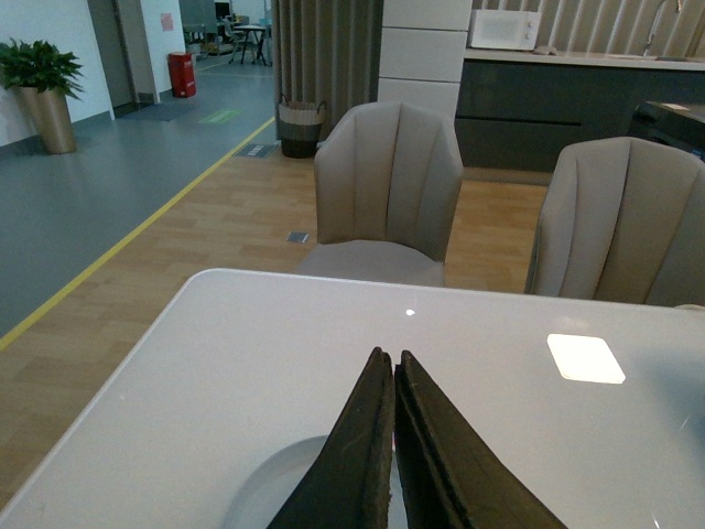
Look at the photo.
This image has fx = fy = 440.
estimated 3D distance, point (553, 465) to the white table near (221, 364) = 43 cm
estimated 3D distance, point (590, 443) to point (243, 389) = 42 cm
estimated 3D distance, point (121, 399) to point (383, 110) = 97 cm
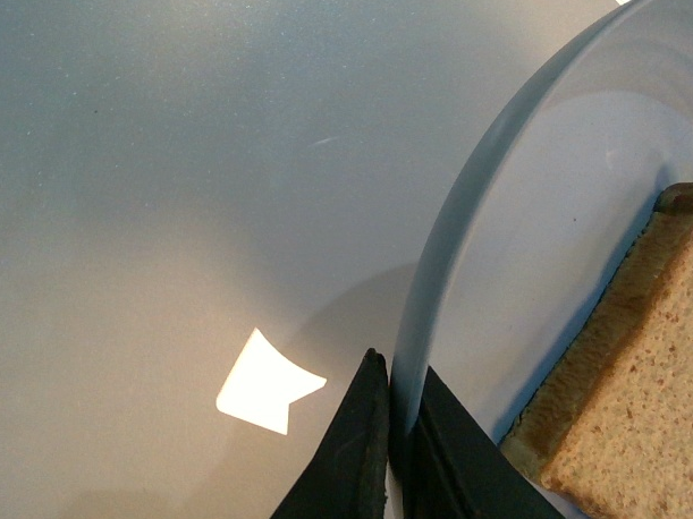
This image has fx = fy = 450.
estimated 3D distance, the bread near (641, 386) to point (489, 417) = 5 cm
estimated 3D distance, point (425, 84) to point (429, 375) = 17 cm
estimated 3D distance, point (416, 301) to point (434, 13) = 18 cm
